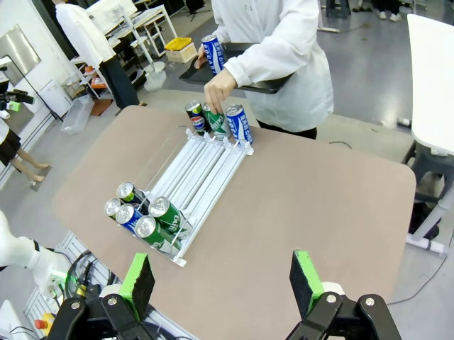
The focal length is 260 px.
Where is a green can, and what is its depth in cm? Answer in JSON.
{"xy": [172, 219], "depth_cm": 55.9}
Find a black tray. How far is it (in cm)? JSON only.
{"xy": [194, 76], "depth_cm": 84.0}
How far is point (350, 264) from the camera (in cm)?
49.0
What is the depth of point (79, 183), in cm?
91.9
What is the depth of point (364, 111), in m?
1.863
